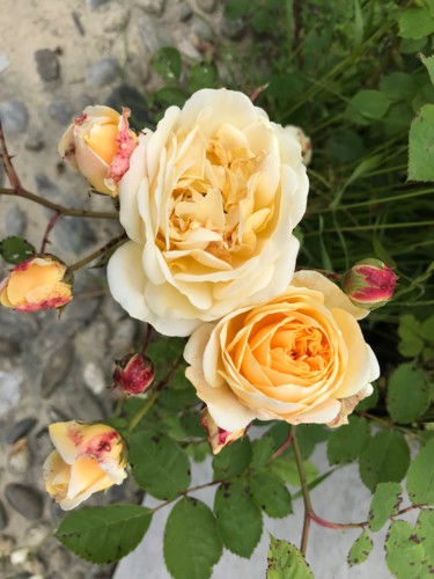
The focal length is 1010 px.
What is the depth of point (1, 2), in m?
0.674
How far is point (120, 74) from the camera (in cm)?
72.2
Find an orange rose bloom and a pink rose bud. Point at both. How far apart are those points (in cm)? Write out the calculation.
Orange rose bloom: at (284, 359), depth ~ 41.3 cm
Pink rose bud: at (100, 146), depth ~ 40.7 cm
Offset across the image ~ 11.4 cm
Depth offset = 41.3 - 40.7 = 0.6 cm
Straight-line distance = sqrt(offset across the image**2 + depth offset**2) = sqrt(11.4**2 + 0.6**2) = 11.4 cm
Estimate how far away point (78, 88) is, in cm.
70.7
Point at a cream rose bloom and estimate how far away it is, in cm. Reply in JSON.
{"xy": [207, 214], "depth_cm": 40.6}
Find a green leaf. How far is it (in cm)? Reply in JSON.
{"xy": [104, 532], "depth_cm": 49.0}
